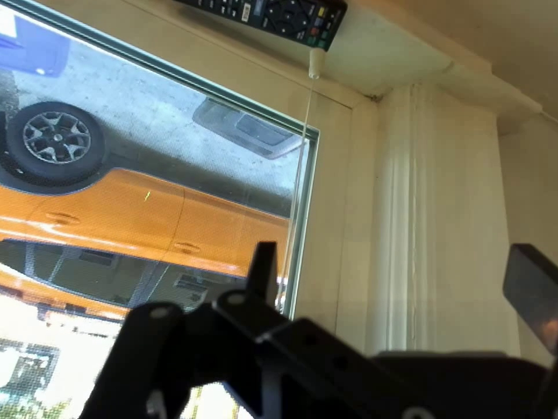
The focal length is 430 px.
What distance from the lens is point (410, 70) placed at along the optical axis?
1.265 ft

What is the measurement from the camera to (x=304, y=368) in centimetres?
8.3

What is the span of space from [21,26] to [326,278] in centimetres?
30.0

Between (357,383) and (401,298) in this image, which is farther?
(401,298)

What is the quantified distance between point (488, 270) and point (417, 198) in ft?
0.269

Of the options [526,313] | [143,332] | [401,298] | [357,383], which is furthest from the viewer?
[401,298]

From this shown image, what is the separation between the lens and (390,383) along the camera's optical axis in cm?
7.4

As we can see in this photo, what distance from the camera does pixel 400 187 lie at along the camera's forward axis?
0.354 m

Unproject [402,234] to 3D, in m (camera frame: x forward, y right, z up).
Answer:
(0.330, 0.098, -0.020)

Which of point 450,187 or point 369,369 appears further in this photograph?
point 450,187

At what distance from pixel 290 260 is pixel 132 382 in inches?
10.17

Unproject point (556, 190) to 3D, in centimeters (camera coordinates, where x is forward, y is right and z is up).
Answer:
(46.6, 31.7, 2.2)

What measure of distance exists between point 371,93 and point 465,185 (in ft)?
0.431

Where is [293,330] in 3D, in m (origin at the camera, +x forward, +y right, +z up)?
(0.094, 0.003, -0.027)

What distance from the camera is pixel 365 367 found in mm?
81

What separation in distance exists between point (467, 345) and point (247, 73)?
283 mm

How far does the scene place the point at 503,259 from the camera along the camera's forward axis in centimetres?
34.7

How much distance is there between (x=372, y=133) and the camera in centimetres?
40.7

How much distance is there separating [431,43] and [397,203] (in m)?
0.146

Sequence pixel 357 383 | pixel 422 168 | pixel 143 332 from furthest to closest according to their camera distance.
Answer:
pixel 422 168
pixel 143 332
pixel 357 383

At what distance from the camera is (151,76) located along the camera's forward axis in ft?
1.192

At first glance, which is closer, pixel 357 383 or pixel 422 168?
pixel 357 383

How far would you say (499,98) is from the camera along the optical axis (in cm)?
40.4
